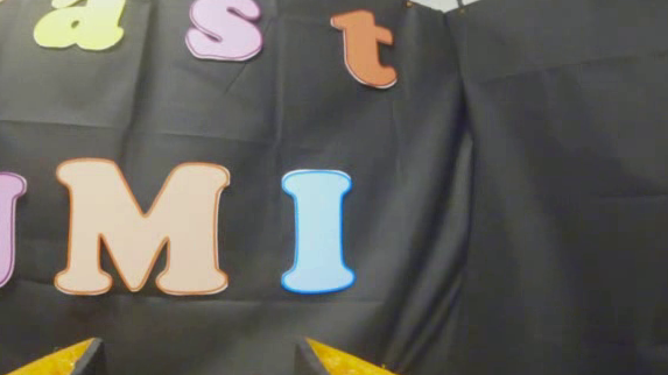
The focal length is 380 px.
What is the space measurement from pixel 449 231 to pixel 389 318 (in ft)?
0.987

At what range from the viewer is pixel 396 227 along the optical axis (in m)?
0.913

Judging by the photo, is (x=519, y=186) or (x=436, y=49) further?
(x=436, y=49)

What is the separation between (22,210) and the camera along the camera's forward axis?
1.802 feet

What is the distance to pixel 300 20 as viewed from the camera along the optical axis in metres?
0.952

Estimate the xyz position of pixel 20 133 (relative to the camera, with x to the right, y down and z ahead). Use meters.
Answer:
(-0.621, -0.136, 0.561)

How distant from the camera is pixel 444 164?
3.282ft

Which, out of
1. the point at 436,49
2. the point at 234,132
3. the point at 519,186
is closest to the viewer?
the point at 234,132

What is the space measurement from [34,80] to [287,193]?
643 mm

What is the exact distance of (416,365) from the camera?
902 mm

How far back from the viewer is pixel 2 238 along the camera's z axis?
52.2 cm

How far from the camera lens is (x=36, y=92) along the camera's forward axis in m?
0.589

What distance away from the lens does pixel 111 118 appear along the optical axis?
0.659 meters

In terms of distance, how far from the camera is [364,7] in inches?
42.26

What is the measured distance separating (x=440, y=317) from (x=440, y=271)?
0.141 metres

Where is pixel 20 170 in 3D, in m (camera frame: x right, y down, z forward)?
(-0.609, -0.043, 0.554)

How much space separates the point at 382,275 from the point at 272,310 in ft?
0.903

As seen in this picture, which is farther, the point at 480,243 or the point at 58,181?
the point at 480,243

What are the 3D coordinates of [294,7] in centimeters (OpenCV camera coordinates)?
(-7.2, -57.3, 95.5)

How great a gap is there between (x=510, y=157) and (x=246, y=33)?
78.3 centimetres

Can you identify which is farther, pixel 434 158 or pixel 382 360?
pixel 434 158

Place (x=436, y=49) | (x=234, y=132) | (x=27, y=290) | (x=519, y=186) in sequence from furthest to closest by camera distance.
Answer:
(x=436, y=49), (x=519, y=186), (x=234, y=132), (x=27, y=290)

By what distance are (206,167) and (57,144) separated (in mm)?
321
